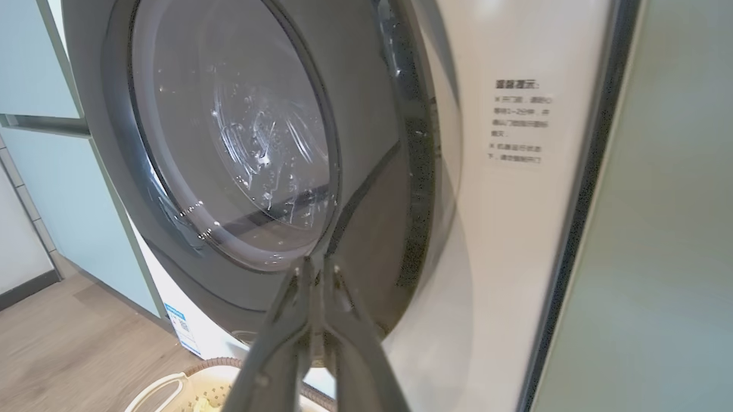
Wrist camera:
Q1. Check: the surface at (614,92) nearer than 300 millimetres to camera? (yes/no)
A1. Yes.

Q2. Estimate how far from the lens the surface at (678,215) is. Use a full sentence.
A2. From the viewpoint of this photo, the surface at (678,215) is 198 millimetres away.

Q3. How far are the surface at (41,286) and the surface at (611,243) from each other? Use a full sentence.
A3. The actual distance between the surface at (41,286) and the surface at (611,243) is close to 1378 millimetres.

Q4. How far apart are the surface at (637,131) and the surface at (622,88) in real space, point to point? Use a full sentence.
A4. The Euclidean distance from the surface at (637,131) to the surface at (622,88) measures 22 millimetres.

Q5. Find which of the surface at (41,286) and the surface at (637,131) lies farther from the camera. Use a full sentence.
A5. In terms of distance to the camera, between the surface at (41,286) and the surface at (637,131) the larger belongs to the surface at (41,286).

Q6. How far is the surface at (678,215) away from the surface at (614,92)? Use a full sentence.
A6. A straight line from the surface at (678,215) to the surface at (614,92) would be 71 millimetres long.

